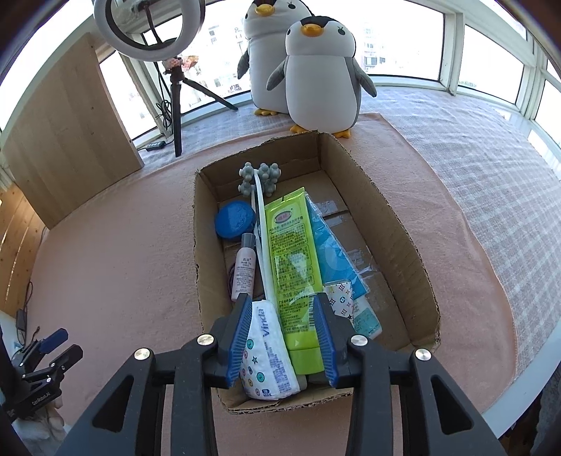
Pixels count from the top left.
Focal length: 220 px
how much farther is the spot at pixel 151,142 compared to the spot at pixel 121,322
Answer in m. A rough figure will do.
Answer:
0.25
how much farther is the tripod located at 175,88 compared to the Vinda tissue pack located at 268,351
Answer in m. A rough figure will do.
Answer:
0.18
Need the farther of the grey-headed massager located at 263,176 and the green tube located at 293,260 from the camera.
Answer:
grey-headed massager
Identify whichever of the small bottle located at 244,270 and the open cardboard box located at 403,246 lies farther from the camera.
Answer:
small bottle
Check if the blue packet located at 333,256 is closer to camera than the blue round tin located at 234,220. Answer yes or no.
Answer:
Yes.
